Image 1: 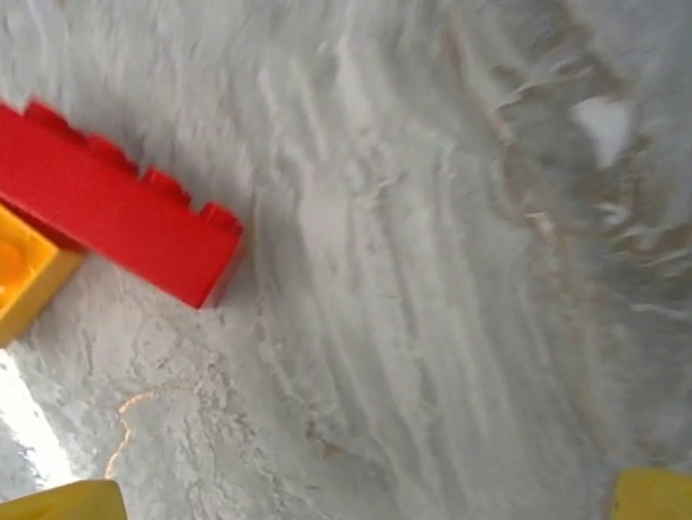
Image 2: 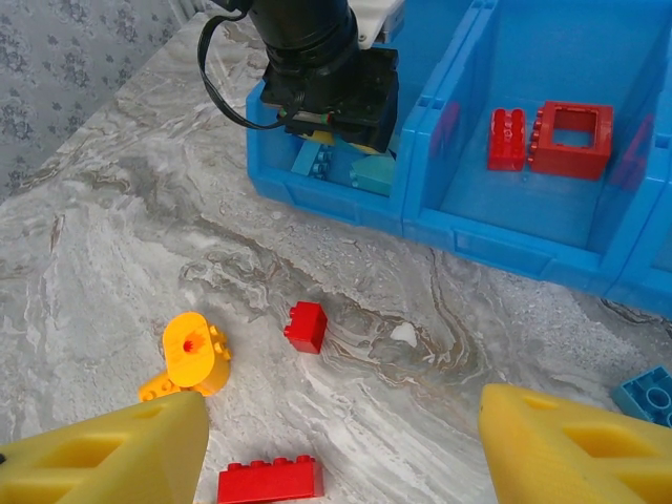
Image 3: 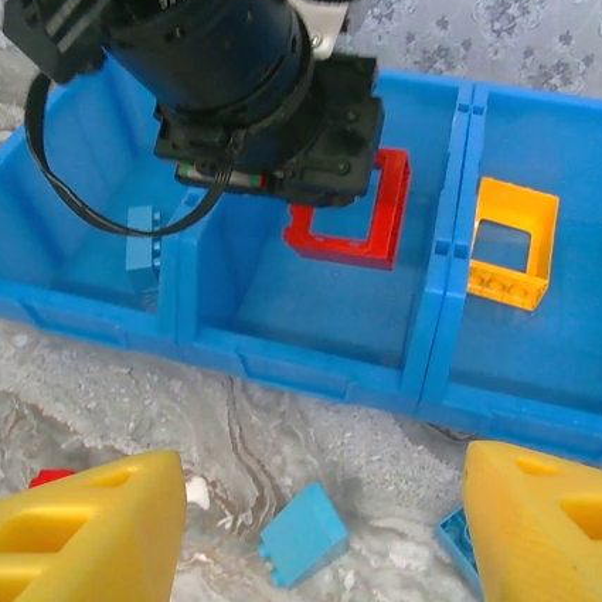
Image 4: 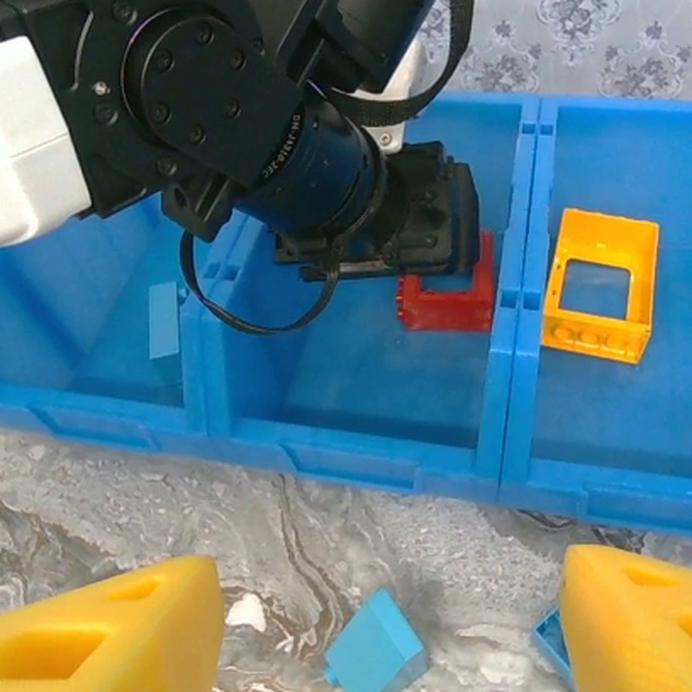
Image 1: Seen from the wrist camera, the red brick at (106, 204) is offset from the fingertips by 0.059 m to the left.
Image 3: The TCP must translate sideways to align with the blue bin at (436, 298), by 0.063 m to the right.
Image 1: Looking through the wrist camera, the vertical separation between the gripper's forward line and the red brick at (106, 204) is 0.025 m up.
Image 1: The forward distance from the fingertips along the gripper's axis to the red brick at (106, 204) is 0.064 m.
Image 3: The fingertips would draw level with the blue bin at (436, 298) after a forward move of 0.191 m.
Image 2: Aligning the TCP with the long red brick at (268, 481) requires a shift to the left.
